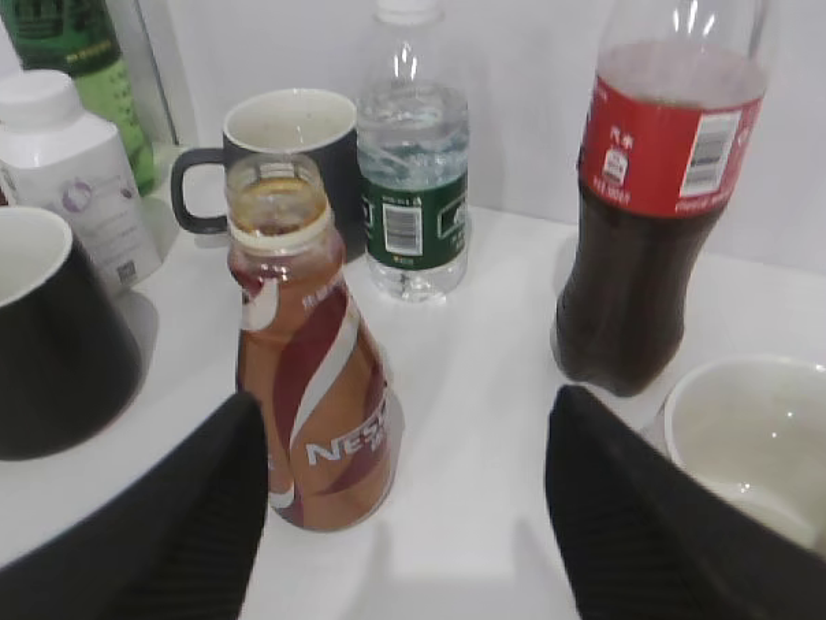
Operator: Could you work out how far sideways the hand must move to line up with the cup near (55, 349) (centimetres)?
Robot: 14.2 cm to the left.
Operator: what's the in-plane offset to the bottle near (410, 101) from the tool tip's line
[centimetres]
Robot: 0.5 cm to the right, 2.8 cm up.
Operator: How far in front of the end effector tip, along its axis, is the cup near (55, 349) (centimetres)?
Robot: ~14.8 cm.
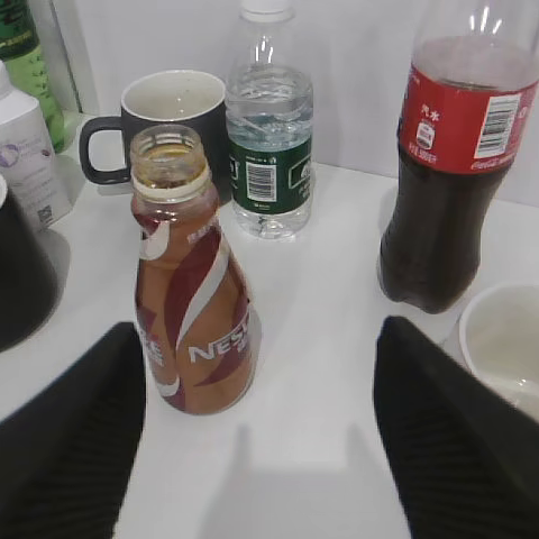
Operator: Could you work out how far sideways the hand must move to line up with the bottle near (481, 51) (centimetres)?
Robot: 9.8 cm to the right.
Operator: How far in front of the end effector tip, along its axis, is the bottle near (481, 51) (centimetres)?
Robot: ~15.2 cm.
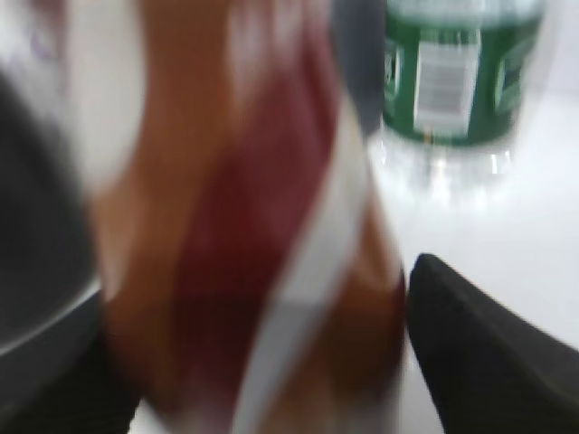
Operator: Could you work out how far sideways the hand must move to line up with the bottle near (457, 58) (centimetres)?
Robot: 6.1 cm to the right.
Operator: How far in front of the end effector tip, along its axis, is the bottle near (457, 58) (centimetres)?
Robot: ~6.2 cm.
